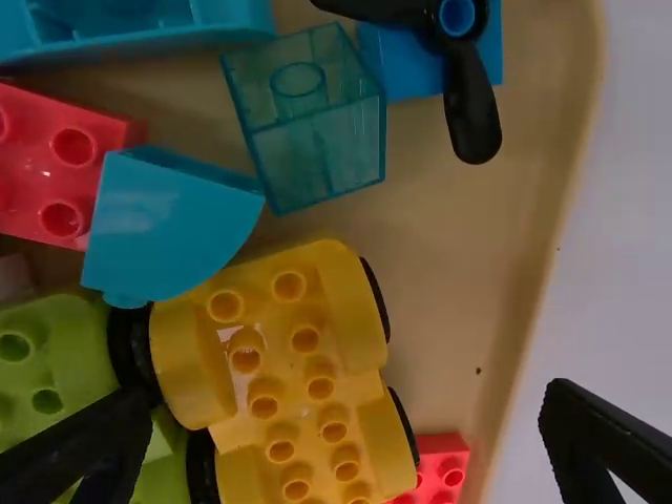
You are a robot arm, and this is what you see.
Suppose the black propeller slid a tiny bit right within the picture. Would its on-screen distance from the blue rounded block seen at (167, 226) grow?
yes
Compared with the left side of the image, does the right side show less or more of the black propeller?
more
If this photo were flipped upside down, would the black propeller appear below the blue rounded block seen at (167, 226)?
yes
